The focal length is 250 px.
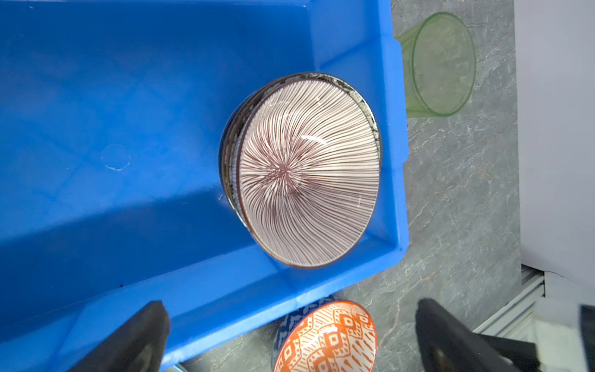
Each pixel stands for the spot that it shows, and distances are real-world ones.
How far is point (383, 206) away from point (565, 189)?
424 millimetres

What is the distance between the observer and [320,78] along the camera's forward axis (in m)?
0.16

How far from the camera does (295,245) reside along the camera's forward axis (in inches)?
6.61

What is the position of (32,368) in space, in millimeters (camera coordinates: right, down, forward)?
(-158, 101, 147)

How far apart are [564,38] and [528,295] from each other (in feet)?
1.43

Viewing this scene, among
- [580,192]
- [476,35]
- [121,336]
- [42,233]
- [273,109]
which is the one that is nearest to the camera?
[121,336]

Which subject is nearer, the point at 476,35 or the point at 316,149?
the point at 316,149

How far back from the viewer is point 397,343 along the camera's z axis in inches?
15.01

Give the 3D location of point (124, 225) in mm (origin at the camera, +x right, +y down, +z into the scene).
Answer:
(-147, 31, 209)

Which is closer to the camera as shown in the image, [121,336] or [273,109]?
[121,336]

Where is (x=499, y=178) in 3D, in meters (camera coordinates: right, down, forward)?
(0.336, -0.013, 0.437)

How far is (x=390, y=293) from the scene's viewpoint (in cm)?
36.2

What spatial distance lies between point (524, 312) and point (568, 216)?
7.85 inches

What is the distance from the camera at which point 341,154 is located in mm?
196

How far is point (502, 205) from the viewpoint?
450mm

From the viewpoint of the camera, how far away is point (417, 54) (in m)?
0.21

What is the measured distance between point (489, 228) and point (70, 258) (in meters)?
0.56

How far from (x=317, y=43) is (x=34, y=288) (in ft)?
1.02

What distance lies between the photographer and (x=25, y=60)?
0.17m

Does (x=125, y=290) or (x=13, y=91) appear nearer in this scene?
(x=13, y=91)

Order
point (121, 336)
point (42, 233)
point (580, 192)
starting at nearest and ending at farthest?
point (121, 336) < point (42, 233) < point (580, 192)

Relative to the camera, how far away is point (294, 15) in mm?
243

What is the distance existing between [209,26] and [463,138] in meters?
0.37
